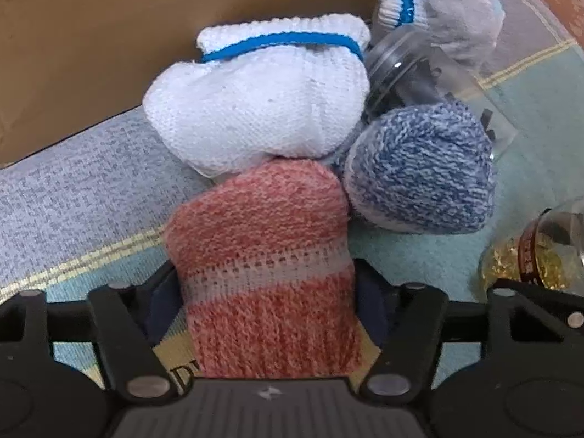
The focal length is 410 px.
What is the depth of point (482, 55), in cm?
19.1
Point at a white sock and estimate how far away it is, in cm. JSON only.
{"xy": [256, 108], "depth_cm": 13.2}
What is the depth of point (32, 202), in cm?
16.2
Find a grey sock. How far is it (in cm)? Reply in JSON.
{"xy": [454, 14], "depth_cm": 17.0}
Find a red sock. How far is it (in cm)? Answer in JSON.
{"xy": [268, 266], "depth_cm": 12.5}
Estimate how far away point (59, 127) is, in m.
0.166
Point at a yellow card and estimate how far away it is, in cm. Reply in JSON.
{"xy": [178, 365], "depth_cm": 14.5}
